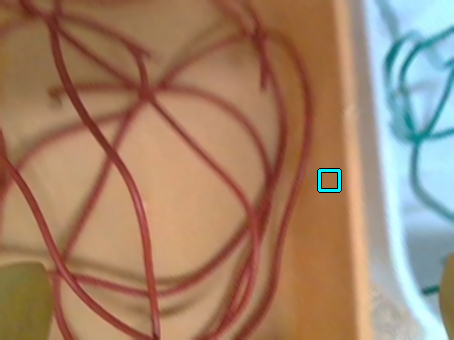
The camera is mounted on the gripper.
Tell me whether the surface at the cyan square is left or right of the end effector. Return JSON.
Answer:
{"result": "right"}
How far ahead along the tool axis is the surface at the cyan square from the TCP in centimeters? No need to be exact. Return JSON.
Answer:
{"result_cm": 9}
